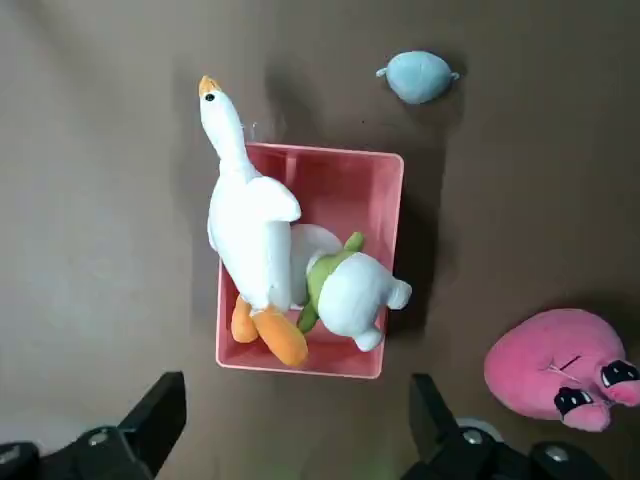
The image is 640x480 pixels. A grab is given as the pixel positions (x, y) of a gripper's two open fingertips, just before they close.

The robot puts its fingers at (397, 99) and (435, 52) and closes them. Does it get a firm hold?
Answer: Yes

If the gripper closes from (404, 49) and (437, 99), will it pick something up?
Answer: Yes

